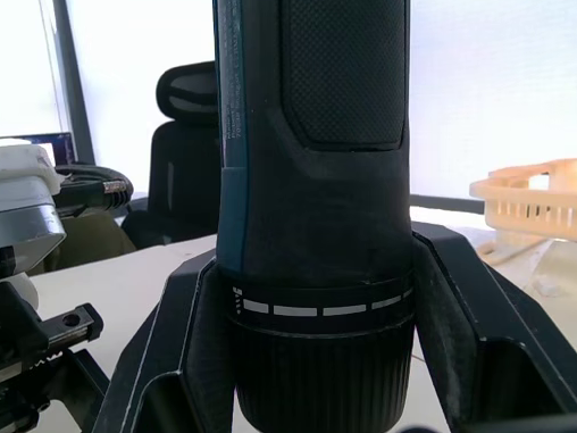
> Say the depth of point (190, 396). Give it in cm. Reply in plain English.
I'd estimate 6.1 centimetres.
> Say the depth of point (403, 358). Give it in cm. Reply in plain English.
I'd estimate 8.7 centimetres.
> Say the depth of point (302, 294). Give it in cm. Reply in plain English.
I'd estimate 7.6 centimetres.
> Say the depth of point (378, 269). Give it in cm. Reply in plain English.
I'd estimate 7.8 centimetres.
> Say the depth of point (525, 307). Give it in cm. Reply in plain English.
I'd estimate 6.6 centimetres.
